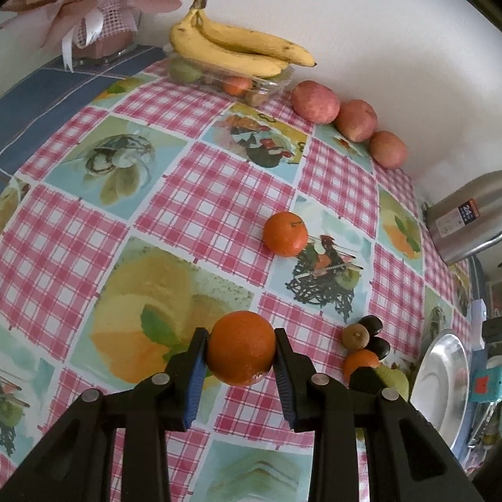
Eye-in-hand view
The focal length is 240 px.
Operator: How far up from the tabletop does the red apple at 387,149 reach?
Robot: 5.4 cm
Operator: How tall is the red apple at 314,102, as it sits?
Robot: 5.7 cm
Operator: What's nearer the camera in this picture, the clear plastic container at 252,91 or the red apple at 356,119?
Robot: the clear plastic container
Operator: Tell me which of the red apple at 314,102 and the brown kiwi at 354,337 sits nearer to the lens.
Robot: the brown kiwi
